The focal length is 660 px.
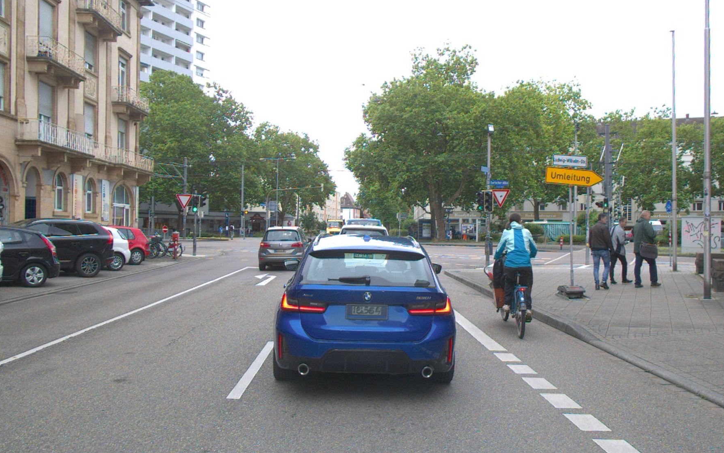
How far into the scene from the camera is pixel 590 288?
15.9 m

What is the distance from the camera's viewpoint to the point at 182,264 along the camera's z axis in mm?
27833

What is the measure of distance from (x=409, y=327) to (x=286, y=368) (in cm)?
112

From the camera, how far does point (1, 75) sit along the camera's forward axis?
89.3ft

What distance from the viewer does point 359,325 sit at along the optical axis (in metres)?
5.77

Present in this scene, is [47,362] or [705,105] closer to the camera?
[47,362]

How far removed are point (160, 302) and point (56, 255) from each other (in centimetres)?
532

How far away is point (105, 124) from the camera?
124 feet

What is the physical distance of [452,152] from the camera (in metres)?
71.6

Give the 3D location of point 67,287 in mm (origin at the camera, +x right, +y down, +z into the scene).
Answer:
(-7846, 1547, 17756)

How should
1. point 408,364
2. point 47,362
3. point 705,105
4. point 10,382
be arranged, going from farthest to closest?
point 705,105, point 47,362, point 10,382, point 408,364

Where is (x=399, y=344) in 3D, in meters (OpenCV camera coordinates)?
(0.32, 0.97, 5.68)

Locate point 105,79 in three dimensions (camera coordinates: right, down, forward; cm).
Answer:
(-1462, -799, 3790)

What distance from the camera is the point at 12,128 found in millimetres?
27542

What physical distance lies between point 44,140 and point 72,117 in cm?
534

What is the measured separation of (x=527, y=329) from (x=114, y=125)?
35257mm

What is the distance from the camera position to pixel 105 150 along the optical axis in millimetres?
36581

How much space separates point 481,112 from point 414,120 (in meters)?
7.01

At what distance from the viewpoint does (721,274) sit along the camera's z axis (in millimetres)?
14316

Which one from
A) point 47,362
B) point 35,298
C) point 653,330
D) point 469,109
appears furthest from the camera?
point 469,109

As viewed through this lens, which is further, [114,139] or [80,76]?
[114,139]

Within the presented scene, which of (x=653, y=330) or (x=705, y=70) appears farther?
(x=705, y=70)

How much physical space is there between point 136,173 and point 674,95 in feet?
101
